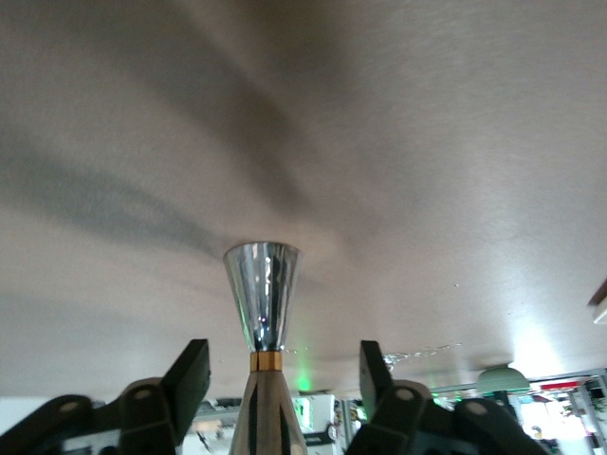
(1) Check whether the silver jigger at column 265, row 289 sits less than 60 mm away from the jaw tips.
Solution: yes
